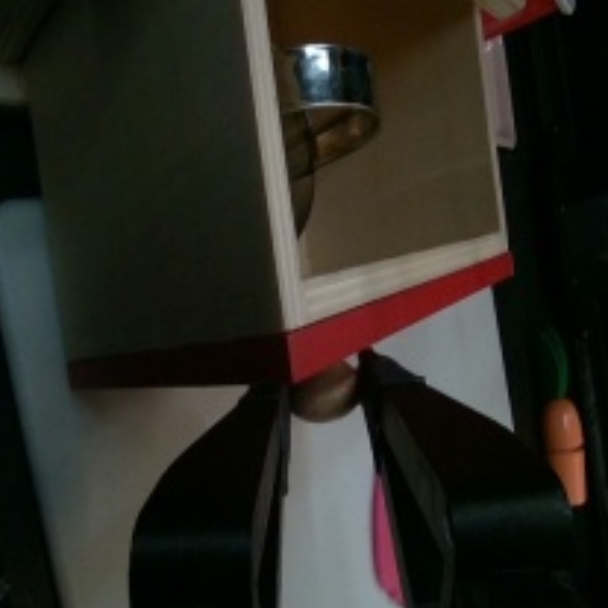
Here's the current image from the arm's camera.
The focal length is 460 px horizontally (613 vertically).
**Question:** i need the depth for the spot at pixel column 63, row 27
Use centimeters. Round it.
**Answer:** About 10 centimeters from the camera.

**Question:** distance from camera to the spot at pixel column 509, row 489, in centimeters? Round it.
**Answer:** 7 centimeters from the camera.

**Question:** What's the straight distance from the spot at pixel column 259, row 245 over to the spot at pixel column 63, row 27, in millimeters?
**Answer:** Just about 68 millimeters.

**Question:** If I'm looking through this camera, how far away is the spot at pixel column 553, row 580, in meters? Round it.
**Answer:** Somewhere near 0.07 meters.

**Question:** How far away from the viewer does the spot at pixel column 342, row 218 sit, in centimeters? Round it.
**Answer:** Depth: 19 centimeters.

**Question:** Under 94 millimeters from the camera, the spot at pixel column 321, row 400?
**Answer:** no

